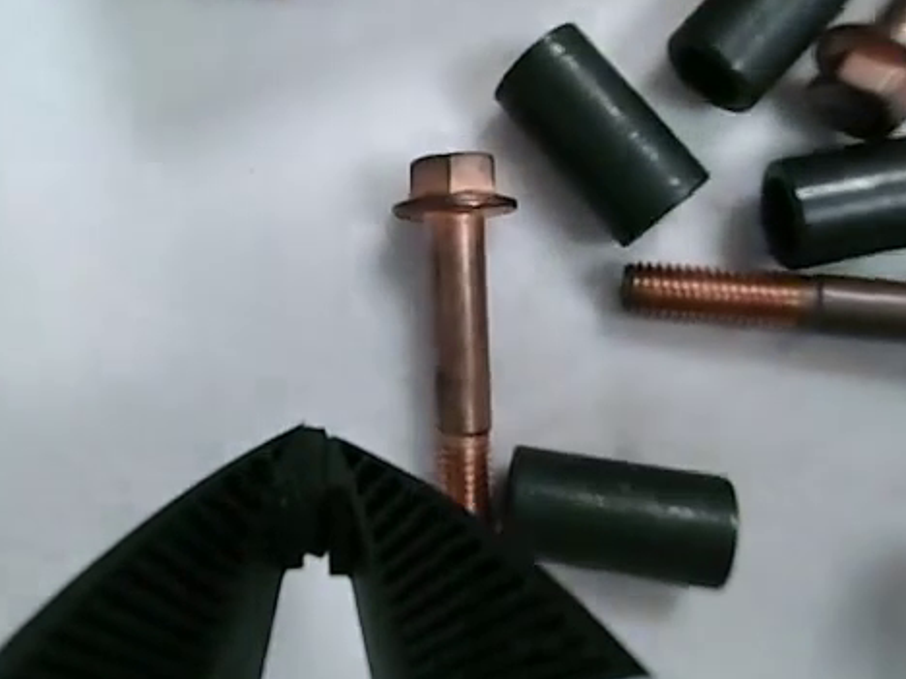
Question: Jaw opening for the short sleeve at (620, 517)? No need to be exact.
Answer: 2 cm

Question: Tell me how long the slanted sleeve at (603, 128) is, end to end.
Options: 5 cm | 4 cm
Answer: 4 cm

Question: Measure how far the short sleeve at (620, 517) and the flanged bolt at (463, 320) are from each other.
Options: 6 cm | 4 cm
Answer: 4 cm

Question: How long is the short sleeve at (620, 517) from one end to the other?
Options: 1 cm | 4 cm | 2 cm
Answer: 4 cm

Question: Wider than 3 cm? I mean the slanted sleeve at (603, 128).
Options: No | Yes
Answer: No

